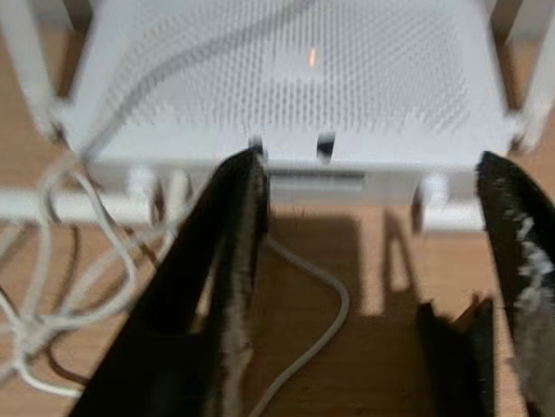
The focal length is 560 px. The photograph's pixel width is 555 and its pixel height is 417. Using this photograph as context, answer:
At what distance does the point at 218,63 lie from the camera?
0.273m

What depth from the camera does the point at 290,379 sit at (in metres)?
0.235

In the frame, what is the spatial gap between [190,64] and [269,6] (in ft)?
0.193

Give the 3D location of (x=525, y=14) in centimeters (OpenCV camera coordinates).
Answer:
(14.8, -11.6, 31.7)

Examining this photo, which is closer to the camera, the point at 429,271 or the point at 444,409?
the point at 444,409

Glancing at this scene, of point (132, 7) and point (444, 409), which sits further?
point (132, 7)

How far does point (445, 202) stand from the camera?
24.8 cm

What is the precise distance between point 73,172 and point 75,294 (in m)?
0.062

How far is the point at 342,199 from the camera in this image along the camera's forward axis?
27.2cm

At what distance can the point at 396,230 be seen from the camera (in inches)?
10.39

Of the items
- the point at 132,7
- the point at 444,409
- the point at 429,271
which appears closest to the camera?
the point at 444,409

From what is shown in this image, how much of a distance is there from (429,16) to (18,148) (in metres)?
0.224

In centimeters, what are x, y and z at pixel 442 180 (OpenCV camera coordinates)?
(7.4, -1.2, 24.3)

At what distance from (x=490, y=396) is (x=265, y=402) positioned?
9.0 cm

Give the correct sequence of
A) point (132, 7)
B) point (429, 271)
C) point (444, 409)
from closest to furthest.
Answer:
point (444, 409)
point (429, 271)
point (132, 7)

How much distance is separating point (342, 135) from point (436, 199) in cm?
5.1

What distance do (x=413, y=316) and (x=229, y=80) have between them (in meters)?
0.138

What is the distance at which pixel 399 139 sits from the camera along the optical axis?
244 millimetres

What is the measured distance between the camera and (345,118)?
0.251 m

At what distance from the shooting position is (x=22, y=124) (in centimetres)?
30.2

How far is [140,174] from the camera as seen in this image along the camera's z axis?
0.248 m

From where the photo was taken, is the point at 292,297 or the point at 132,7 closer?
the point at 292,297

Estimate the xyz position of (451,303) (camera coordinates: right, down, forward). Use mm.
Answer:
(79, 43, 246)
